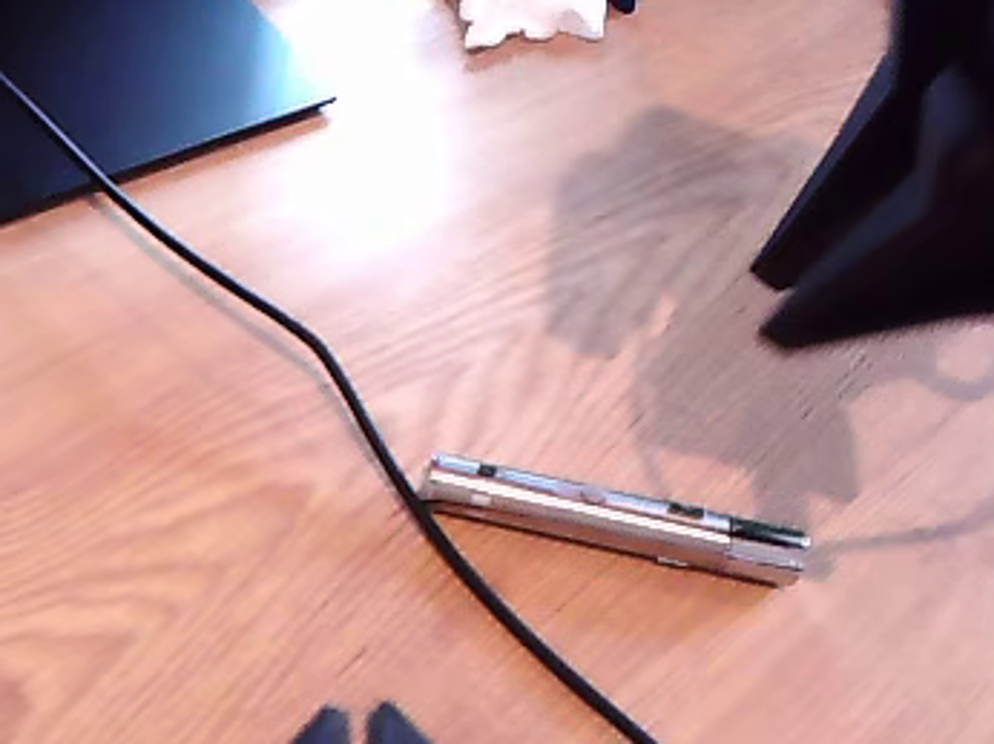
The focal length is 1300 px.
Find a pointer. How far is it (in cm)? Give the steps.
Location: (616, 515)
Edge pixels: (423, 475), (807, 564)
Span in pixels = √((807 − 423)² + (564 − 475)²) = 394 px
Actual span ≈ 11.1 cm
Distance from the camera = focal length × actual span / span in pixels = 1300 × 11.1 / 394 = 36.6 cm
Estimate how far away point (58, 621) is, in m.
0.356
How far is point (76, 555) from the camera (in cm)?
36.9
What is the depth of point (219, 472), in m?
0.390
